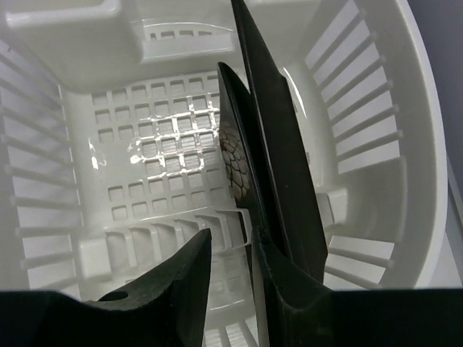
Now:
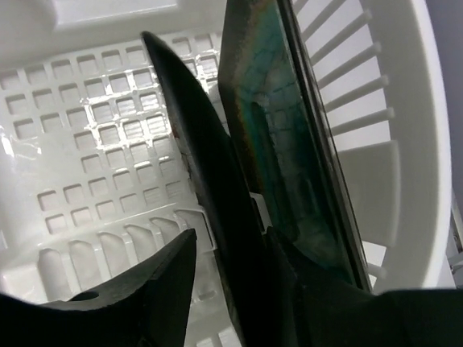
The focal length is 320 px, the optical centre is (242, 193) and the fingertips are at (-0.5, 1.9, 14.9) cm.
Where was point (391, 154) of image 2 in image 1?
[400, 167]
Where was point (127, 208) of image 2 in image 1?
[177, 206]
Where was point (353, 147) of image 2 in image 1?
[372, 163]
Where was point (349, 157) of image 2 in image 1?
[367, 171]
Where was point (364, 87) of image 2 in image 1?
[380, 114]
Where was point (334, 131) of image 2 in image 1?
[356, 151]
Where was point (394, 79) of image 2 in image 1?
[402, 107]
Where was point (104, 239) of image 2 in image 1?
[157, 228]
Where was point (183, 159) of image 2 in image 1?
[228, 169]
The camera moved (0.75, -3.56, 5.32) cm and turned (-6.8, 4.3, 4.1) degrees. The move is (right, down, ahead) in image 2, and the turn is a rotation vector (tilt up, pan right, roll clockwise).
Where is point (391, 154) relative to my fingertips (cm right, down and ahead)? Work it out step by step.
In image 1: (400, 167)
Lens distortion: small
With the camera's turn undone = (400, 167) rotated by (6.8, -4.3, -4.1) degrees = (370, 119)
Disparity in y = 119 − 154 = -35 px
Pixels from centre = 119 − 193 = -74 px
Depth = (focal length × move down − pixels from centre × move ahead) / disparity = (320 × (-3.56) − (-74) × 5.32) / (-35) = (-1139.2 − (-393.68)) / (-35) = -745.52 / (-35) = 21.3 cm
Right of the camera = (x − centre x) × depth / focal length = (391 − 242) × 21.3 / 320 = 9.9 cm
Down from the camera = (y − centre y) × depth / focal length = (154 − 193) × 21.3 / 320 = -2.6 cm
Offset = (right, down, depth) − fingertips = (9.9, -2.6, 21.3) − (-0.5, 1.9, 14.9) = (10.4, -4.5, 6.4) cm
Between the fingers? no
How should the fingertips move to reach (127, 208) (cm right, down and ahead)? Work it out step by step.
In image 1: (177, 206)
Lens distortion: small
With the camera's turn undone = (177, 206) rotated by (6.8, -4.3, -4.1) degrees = (151, 173)
Disparity in y = 173 − 208 = -35 px
Pixels from centre = 173 − 193 = -20 px
Depth = (focal length × move down − pixels from centre × move ahead) / disparity = (320 × (-3.56) − (-20) × 5.32) / (-35) = (-1139.2 − (-106.4)) / (-35) = -1032.8 / (-35) = 29.5 cm
Right of the camera = (x − centre x) × depth / focal length = (127 − 242) × 29.5 / 320 = -10.6 cm
Down from the camera = (y − centre y) × depth / focal length = (208 − 193) × 29.5 / 320 = 1.4 cm
Offset = (right, down, depth) − fingertips = (-10.6, 1.4, 29.5) − (-0.5, 1.9, 14.9) = (-10.1, -0.5, 14.6) cm
Between the fingers? no
